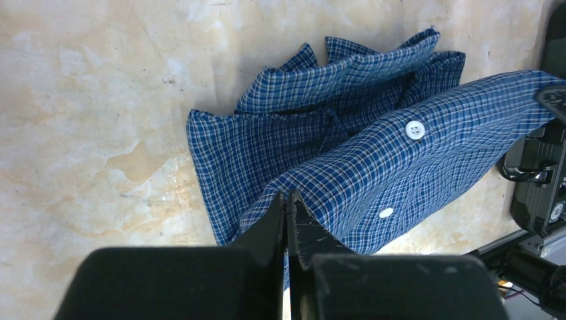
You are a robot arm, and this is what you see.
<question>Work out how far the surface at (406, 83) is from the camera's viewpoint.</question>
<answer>About 293 mm from the camera.</answer>
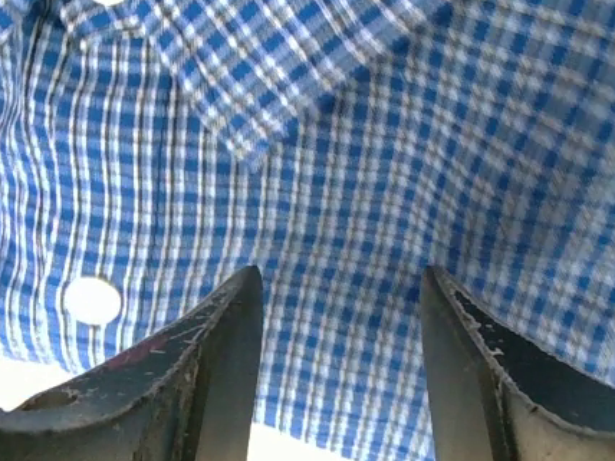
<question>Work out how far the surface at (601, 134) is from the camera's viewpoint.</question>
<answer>About 117 mm from the camera.</answer>
